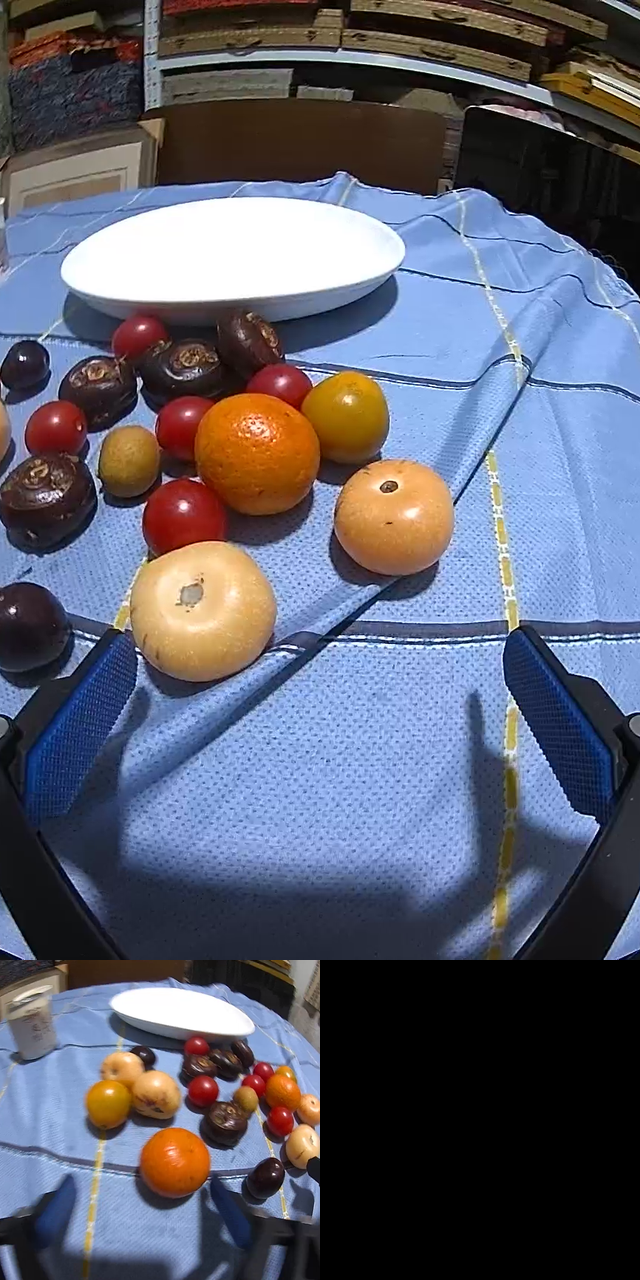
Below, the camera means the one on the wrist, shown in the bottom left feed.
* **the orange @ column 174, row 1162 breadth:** 4.2 cm.
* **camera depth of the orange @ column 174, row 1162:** 9.5 cm.
